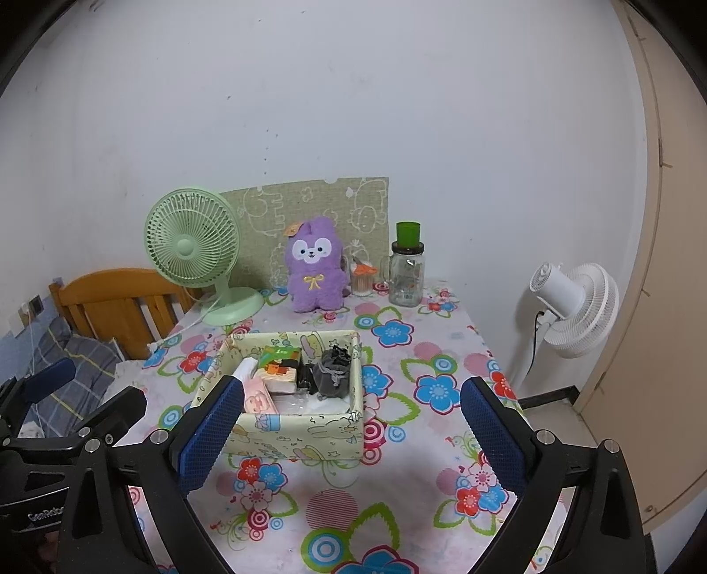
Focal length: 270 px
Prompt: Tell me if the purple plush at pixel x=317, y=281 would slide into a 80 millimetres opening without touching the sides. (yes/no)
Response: No

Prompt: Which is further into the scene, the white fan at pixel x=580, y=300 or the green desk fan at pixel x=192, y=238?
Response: white fan

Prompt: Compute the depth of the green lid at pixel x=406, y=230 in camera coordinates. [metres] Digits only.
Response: 0.545

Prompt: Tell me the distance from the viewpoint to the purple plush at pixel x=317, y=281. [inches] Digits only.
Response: 23.4

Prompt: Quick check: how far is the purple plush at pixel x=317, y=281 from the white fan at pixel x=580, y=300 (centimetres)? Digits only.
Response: 69.1

